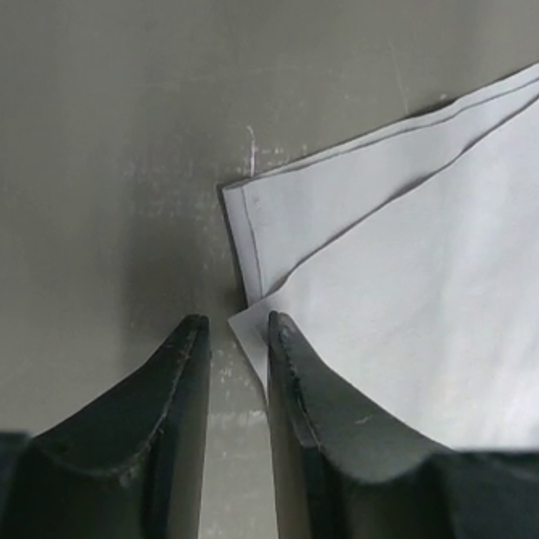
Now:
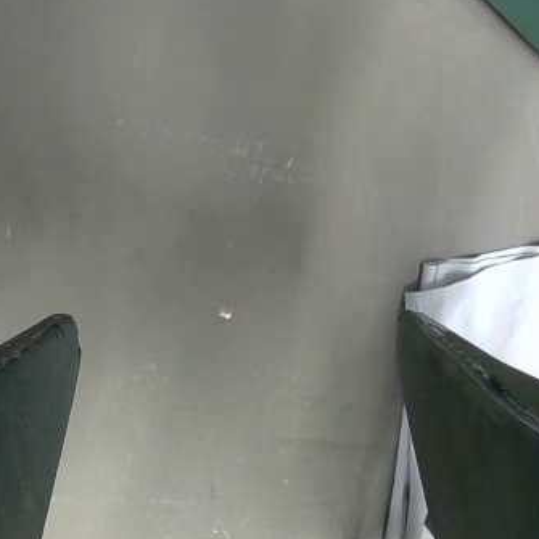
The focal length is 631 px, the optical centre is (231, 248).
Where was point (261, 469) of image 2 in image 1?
hidden
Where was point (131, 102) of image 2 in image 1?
out of view
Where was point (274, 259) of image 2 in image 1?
out of view
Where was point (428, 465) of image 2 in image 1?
on the gripper
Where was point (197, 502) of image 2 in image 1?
out of view
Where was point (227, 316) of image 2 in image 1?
out of view
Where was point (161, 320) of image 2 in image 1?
out of view
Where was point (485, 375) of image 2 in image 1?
on the gripper
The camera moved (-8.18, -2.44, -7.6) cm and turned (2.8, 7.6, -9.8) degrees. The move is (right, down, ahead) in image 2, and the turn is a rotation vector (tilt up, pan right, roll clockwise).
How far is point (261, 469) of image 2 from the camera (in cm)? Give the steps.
Match in image 1: hidden, so can't triangulate
Depth by eye ≈ 21.3 cm
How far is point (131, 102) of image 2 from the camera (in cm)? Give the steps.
Match in image 1: out of view, so can't triangulate
Depth by eye ≈ 16.3 cm
